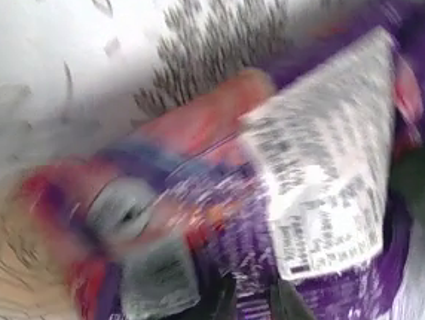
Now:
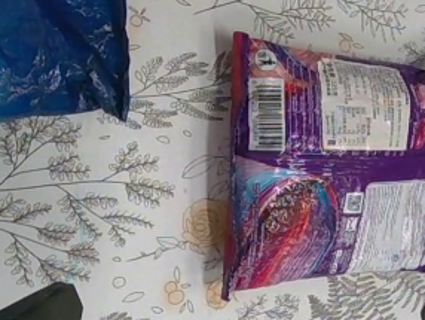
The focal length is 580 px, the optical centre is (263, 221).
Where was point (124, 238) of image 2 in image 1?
out of view
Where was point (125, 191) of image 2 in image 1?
out of view
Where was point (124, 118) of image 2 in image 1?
out of view
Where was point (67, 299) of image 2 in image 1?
on the gripper
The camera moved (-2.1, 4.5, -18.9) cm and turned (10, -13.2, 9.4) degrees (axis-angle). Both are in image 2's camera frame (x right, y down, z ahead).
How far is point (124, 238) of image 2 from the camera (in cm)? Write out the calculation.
Match in image 1: out of view, so can't triangulate
Depth by eye ≈ 28.9 cm
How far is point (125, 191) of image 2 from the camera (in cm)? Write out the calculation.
Match in image 1: out of view, so can't triangulate
Depth by eye ≈ 28.5 cm
